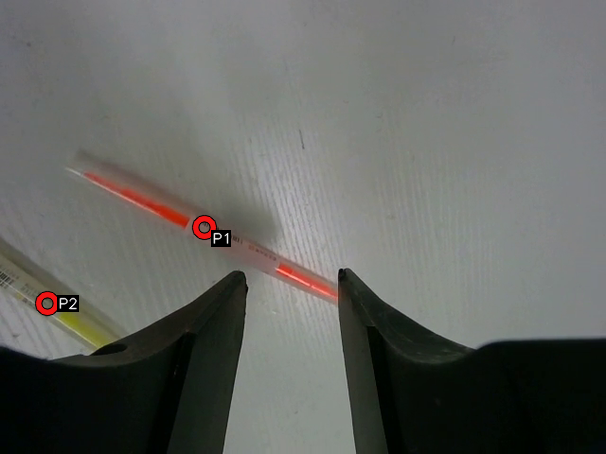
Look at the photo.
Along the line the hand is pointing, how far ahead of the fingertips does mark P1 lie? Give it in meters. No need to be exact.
0.03 m
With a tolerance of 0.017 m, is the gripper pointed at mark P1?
no
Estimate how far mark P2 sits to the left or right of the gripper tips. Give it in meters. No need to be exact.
0.11 m to the left
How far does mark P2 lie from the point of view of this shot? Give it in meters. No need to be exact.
0.16 m
